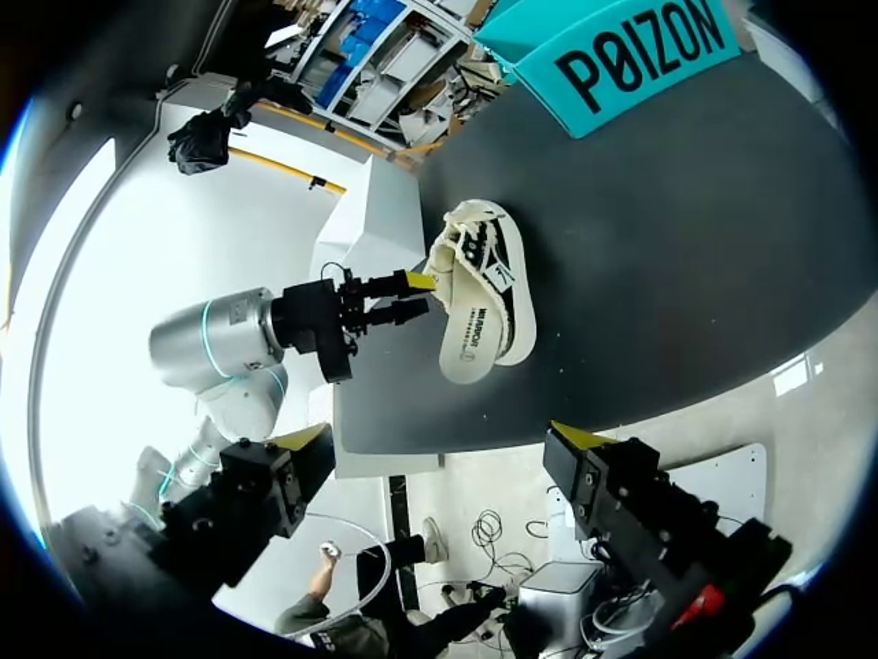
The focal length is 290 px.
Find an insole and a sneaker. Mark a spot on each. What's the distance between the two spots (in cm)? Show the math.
Insole: pixel (471, 343), depth ≈ 31.7 cm
Sneaker: pixel (480, 239), depth ≈ 33.2 cm
Difference in the image plane ≈ 12.3 cm
Depth difference = 33.2 − 31.7 = 1.5 cm
Total distance = √(difference in the image plane² + depth difference²) = √(12.3² + 1.5²) = 12.4 cm
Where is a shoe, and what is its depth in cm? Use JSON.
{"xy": [434, 542], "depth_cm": 124.0}
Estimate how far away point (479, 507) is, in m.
1.174
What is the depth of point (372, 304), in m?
0.692
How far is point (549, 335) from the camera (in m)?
0.322
